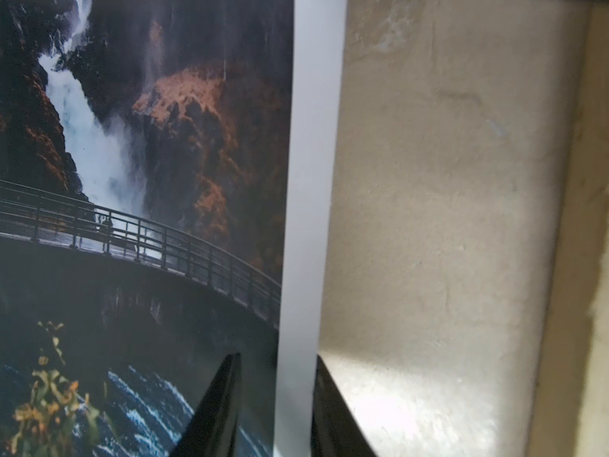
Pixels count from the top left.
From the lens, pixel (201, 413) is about 0.067 meters away.
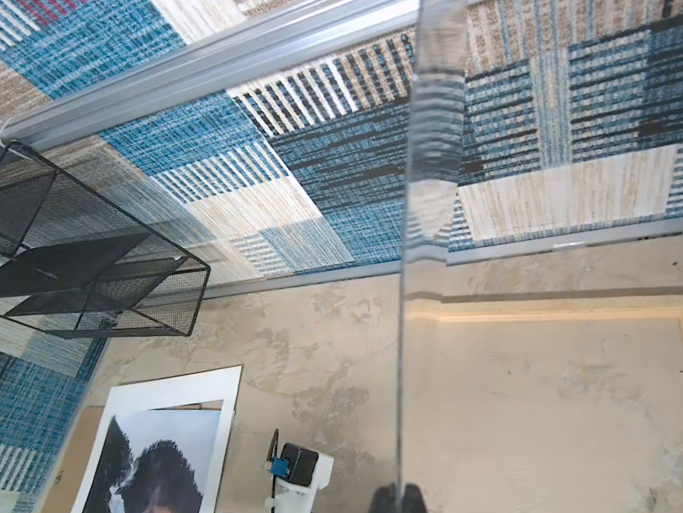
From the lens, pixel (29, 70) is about 0.517 meters away.
